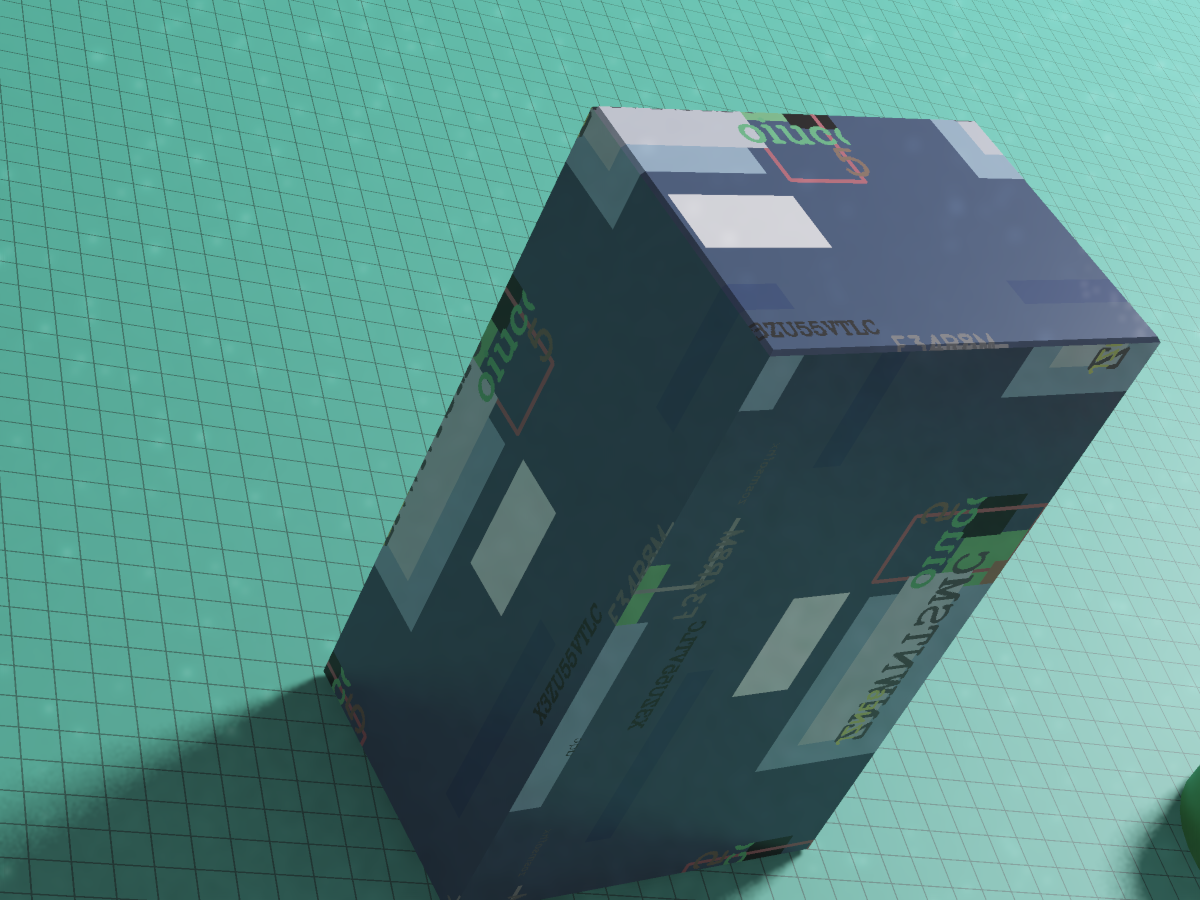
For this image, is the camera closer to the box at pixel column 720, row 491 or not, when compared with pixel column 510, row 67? Yes.
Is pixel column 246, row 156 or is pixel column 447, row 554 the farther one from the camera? Pixel column 246, row 156.
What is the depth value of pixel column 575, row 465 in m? 0.453 metres.
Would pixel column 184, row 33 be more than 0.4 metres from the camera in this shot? Yes.
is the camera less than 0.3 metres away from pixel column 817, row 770 No.
